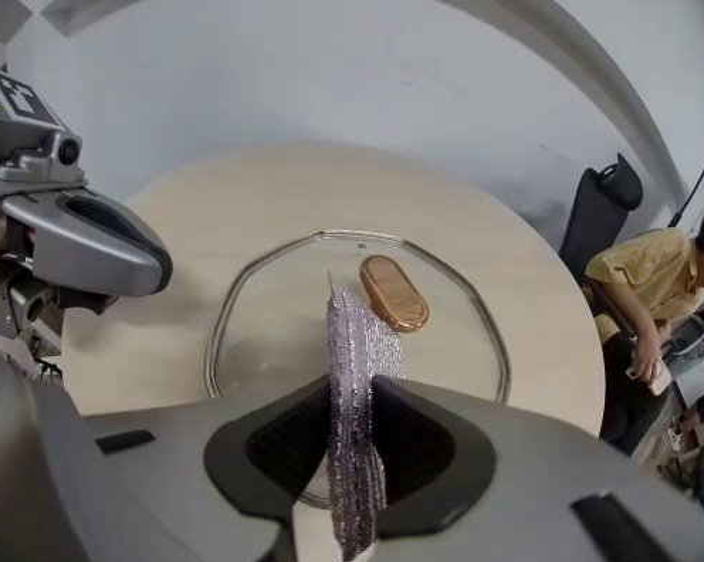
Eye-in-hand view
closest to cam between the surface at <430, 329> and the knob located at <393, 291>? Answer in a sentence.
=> In the comparison between the surface at <430, 329> and the knob located at <393, 291>, the closer to the camera is the knob located at <393, 291>.
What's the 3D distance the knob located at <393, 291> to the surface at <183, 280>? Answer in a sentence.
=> Measured point to point, the knob located at <393, 291> and the surface at <183, 280> are 9.4 inches apart.
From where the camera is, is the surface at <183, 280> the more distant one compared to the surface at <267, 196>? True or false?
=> False
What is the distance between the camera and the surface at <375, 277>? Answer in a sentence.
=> In camera coordinates, the surface at <375, 277> has a depth of 6.9 inches.
